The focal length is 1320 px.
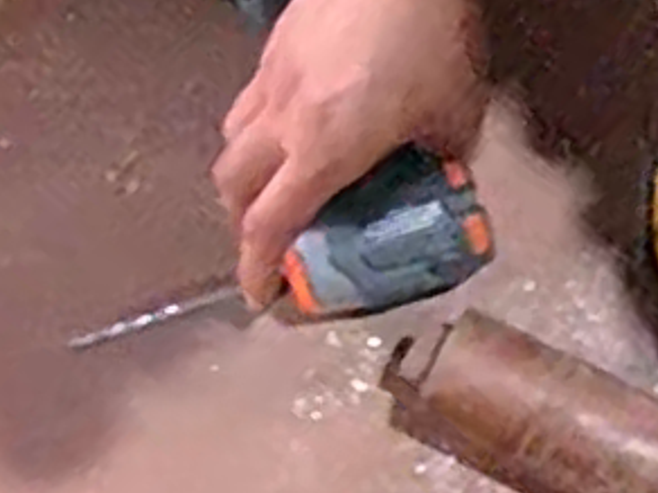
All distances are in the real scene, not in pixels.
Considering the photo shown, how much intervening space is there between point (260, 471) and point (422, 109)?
0.193 m

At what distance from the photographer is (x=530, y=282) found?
2.142ft

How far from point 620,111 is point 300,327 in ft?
0.632

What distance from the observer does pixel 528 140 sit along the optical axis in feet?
2.159

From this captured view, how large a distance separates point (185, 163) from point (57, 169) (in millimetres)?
68

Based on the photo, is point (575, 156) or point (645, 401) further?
point (575, 156)

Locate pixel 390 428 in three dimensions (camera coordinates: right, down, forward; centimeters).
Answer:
(3.0, 8.7, 63.8)

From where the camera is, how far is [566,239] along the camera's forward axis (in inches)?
26.00

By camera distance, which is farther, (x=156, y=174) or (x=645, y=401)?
(x=156, y=174)

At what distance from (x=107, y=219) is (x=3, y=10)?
0.135 metres

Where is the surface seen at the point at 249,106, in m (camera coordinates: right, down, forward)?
(-0.036, -0.064, 0.603)

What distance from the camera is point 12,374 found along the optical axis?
0.653m

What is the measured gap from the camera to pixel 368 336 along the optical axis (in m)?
0.650

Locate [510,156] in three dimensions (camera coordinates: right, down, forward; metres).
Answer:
(0.091, -0.045, 0.658)

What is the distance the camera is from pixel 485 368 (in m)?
0.581

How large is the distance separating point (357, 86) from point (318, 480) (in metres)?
0.192

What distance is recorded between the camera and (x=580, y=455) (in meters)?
0.574

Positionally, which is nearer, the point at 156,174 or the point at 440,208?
the point at 440,208

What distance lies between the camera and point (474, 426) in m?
0.589

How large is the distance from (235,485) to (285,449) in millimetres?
28

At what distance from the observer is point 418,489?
628 millimetres
